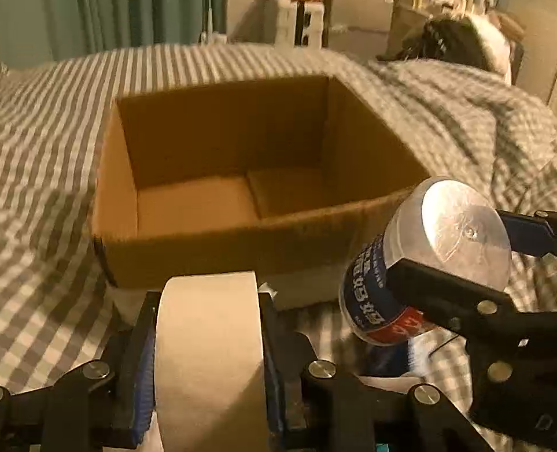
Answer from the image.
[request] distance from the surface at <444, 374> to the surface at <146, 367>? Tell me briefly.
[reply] About 226 mm apart.
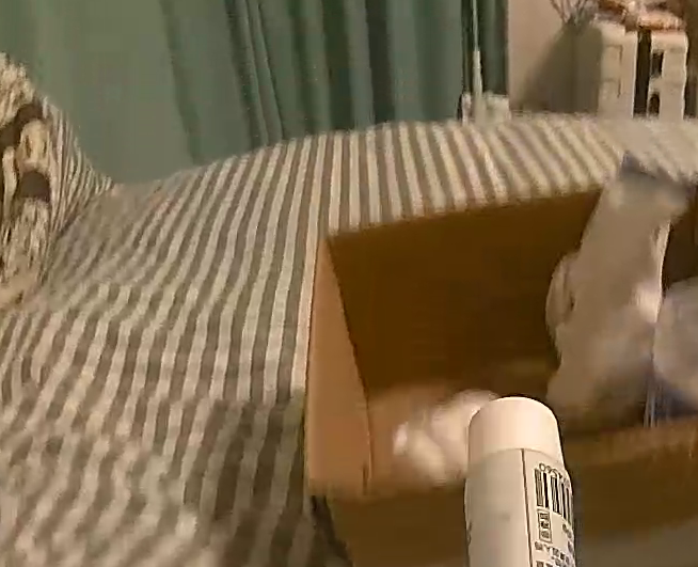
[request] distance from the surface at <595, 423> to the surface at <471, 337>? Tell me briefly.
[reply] About 97 mm apart.
